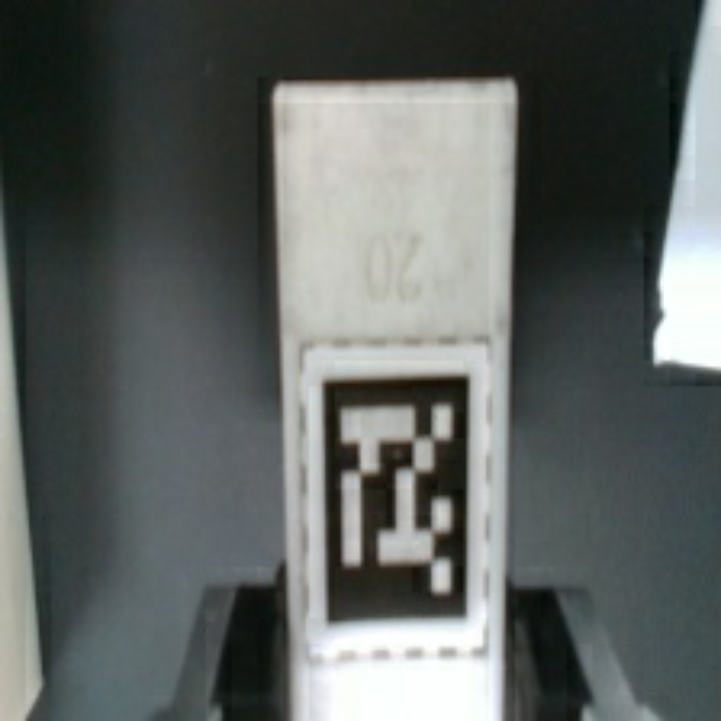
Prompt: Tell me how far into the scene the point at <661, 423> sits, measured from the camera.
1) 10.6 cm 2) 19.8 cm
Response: 1) 10.6 cm

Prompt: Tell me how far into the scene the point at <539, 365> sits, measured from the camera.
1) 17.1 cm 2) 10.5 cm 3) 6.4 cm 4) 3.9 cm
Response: 2) 10.5 cm

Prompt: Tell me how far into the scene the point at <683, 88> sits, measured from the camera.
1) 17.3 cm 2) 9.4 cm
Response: 2) 9.4 cm

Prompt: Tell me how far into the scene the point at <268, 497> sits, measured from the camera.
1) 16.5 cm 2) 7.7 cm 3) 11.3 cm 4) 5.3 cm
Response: 3) 11.3 cm

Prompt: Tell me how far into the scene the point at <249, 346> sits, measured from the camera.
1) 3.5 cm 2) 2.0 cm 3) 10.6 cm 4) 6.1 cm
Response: 3) 10.6 cm

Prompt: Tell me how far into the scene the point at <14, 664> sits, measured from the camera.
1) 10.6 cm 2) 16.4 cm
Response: 1) 10.6 cm

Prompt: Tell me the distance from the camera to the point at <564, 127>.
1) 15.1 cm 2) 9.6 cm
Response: 2) 9.6 cm

